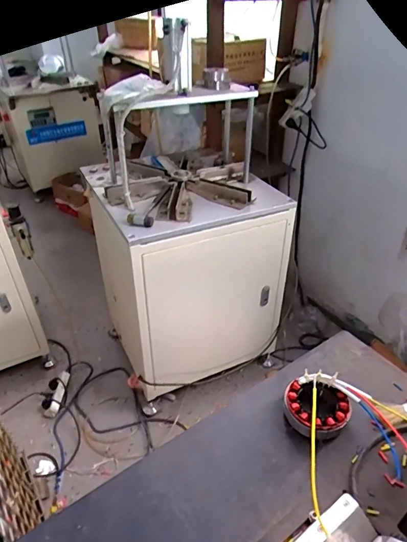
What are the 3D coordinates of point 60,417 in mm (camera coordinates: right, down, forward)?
(-528, 539, 1455)

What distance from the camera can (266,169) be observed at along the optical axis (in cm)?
168.3

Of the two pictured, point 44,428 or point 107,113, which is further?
point 44,428

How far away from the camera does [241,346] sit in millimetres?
1443

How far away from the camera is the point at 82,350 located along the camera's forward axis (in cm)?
164.0

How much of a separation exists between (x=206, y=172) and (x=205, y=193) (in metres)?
0.085

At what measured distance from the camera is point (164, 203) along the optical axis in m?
1.151

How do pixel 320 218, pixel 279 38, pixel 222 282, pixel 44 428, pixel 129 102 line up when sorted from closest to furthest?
1. pixel 129 102
2. pixel 222 282
3. pixel 44 428
4. pixel 279 38
5. pixel 320 218

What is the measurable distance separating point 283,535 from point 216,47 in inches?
58.83

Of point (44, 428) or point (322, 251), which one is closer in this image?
point (44, 428)

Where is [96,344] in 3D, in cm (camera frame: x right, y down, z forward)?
(-44.6, 30.7, 165.4)

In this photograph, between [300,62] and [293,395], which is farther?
[300,62]

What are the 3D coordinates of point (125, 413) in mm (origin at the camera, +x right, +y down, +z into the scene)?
(-288, 527, 1462)

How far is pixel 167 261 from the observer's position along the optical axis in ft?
3.597

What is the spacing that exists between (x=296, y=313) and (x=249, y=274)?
2.037 ft

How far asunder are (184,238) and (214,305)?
305mm

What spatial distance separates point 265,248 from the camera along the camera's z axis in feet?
4.074

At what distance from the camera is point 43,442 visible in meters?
1.359

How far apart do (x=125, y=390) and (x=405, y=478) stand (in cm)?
119.3

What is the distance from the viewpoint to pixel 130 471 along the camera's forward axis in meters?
0.499

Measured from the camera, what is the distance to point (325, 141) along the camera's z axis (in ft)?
5.410

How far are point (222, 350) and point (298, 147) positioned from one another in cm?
89.9

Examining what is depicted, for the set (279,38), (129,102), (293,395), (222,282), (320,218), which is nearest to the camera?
(293,395)
